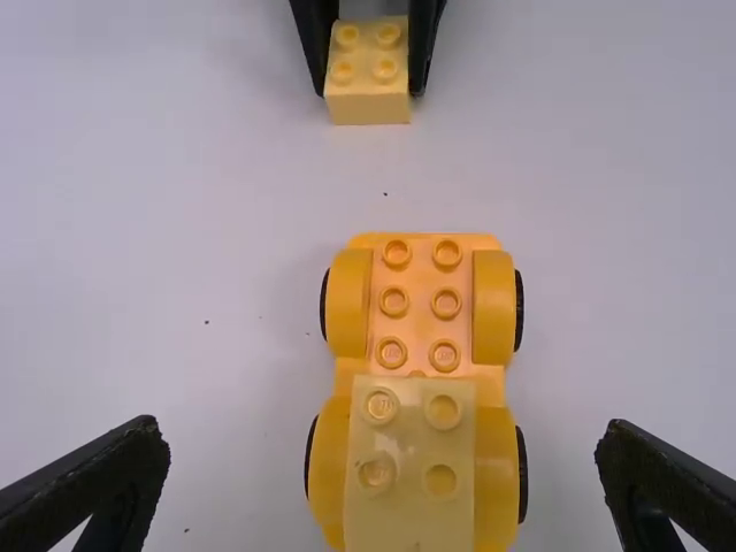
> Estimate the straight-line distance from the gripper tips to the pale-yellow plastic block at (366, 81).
approximately 135 millimetres
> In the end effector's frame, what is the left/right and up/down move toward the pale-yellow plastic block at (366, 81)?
left: 5 millimetres; up: 66 millimetres
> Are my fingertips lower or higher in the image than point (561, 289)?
lower
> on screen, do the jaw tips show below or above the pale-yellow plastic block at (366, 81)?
below
